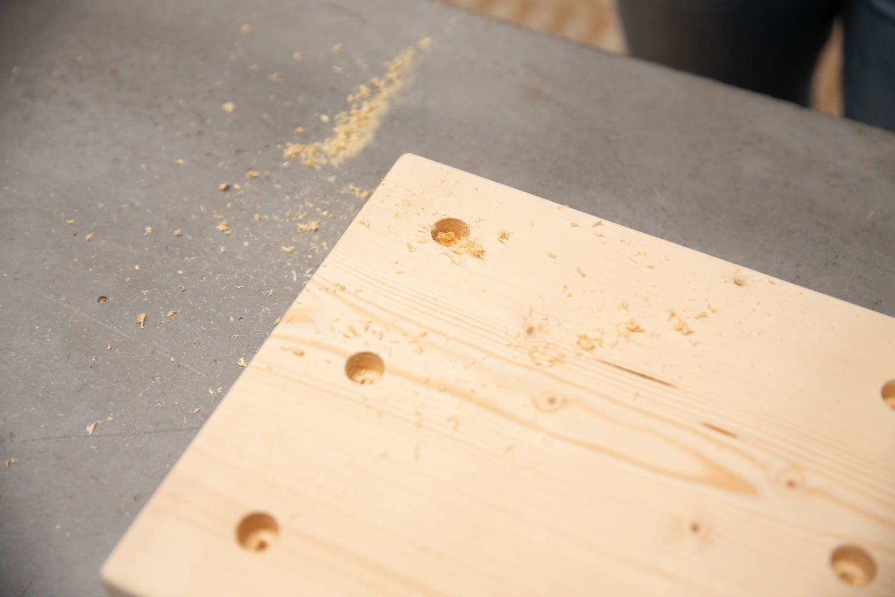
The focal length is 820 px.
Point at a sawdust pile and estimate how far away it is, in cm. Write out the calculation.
Location: (356, 117)
Edges: (308, 166), (415, 52)
Size in pixels = √((415 − 308)² + (166 − 52)²) = 156 px
True size ≈ 10.5 cm
Distance from the camera = focal length × true size / size in pixels = 820 × 10.5 / 156 = 55.2 cm
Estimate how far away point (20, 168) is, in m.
0.524
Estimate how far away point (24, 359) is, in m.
0.454
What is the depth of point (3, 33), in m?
0.596
